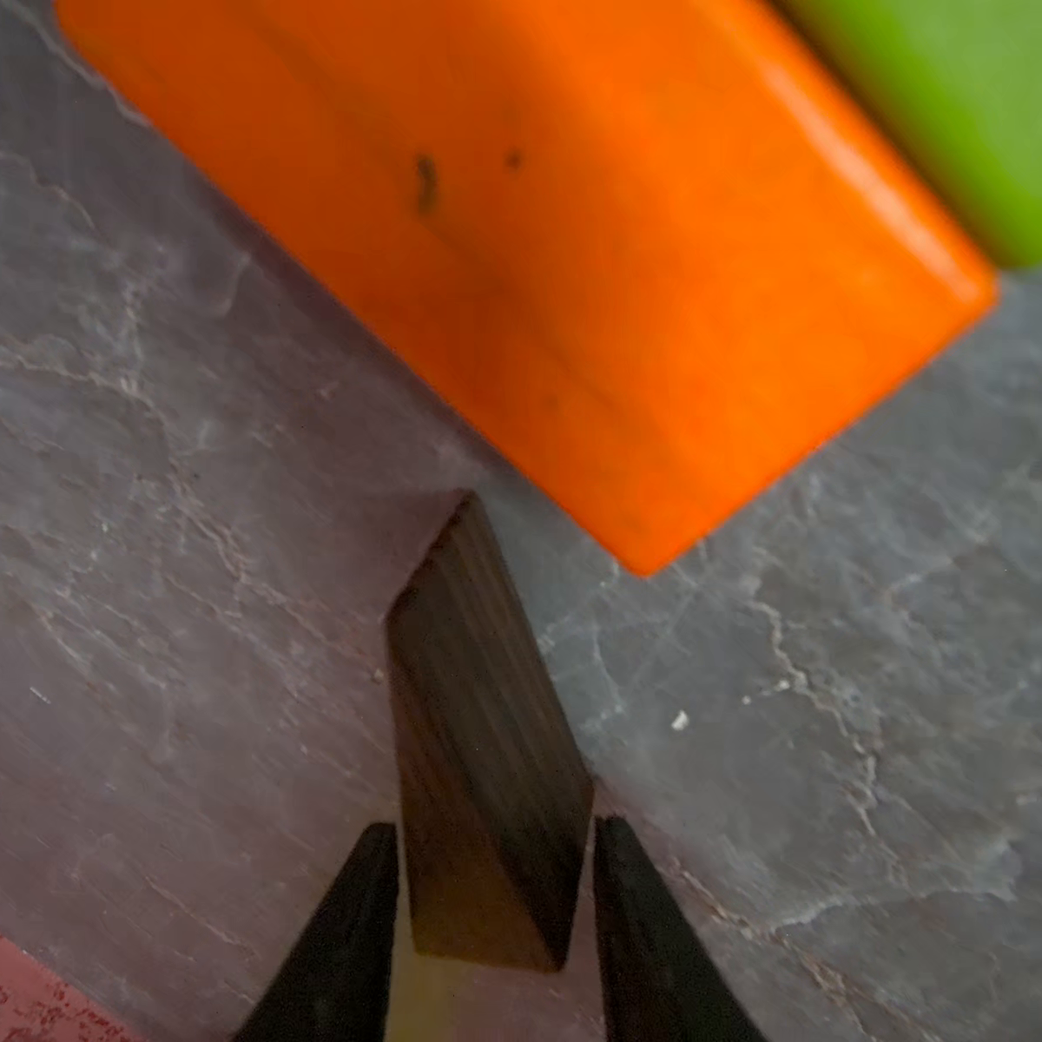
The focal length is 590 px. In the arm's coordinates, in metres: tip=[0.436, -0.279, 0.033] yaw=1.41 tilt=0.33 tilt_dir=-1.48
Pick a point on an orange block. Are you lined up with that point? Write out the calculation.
Orange block: pixel (570, 271)
Going straight down, the gripper lands at: (525, 758)
Gap right in the picture ~ 0.009 m
Gap up in the picture ~ 0.086 m
Picture right, in the arm's axes = (cos(yaw), sin(yaw)) = (cos(1.41), sin(1.41)) = (0.160, 0.987)
Picture up, in the arm's axes = (-sin(yaw), cos(yaw)) = (-0.987, 0.160)
Move = gap right * picture right + gap up * picture up = 0.009 * (0.160, 0.987) + 0.086 * (-0.987, 0.160) = (-0.083, 0.023) m
Target = tip + move = (0.436, -0.279) + (-0.083, 0.023) = (0.353, -0.256) m
Length of the move = sqrt((-0.083)**2 + 0.023**2) = 0.086 m
Lined up (within 0.02 m)? 0.086 >= 0.02, so no
